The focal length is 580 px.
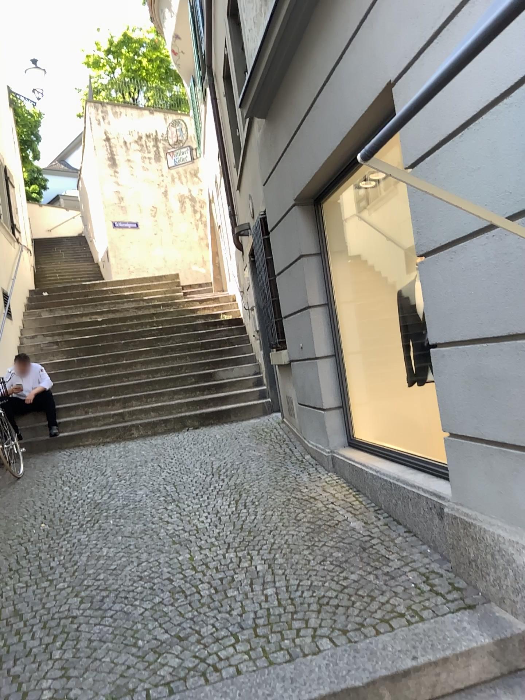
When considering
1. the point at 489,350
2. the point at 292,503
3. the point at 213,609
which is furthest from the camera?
the point at 292,503

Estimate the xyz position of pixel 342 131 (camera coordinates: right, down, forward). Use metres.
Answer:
(0.45, -1.24, 3.33)

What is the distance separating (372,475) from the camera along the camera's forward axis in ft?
11.8

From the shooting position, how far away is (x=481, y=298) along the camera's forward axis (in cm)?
221

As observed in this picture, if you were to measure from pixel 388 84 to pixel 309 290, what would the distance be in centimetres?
198

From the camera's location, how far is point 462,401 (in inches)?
96.4

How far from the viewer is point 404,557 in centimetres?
287

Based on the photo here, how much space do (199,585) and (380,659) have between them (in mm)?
1085

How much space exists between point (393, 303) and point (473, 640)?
2.90 metres

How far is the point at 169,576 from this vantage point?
3.03 meters

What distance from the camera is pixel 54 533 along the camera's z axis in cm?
396

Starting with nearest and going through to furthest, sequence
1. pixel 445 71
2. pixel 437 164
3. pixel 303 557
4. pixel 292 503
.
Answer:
pixel 445 71 → pixel 437 164 → pixel 303 557 → pixel 292 503

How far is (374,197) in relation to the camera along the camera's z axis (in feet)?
14.9

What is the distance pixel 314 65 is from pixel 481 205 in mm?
2027

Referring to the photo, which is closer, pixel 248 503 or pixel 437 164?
pixel 437 164

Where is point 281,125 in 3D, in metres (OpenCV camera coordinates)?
(0.14, -1.72, 4.52)

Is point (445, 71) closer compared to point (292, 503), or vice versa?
point (445, 71)

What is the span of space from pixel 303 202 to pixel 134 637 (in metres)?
3.11

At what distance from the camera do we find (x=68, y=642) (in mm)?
2516

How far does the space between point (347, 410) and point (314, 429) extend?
0.51 m

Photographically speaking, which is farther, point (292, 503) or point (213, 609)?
point (292, 503)

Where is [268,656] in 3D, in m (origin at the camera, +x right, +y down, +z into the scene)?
(0.02, 1.16, 2.20)

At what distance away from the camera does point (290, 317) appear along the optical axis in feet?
15.6
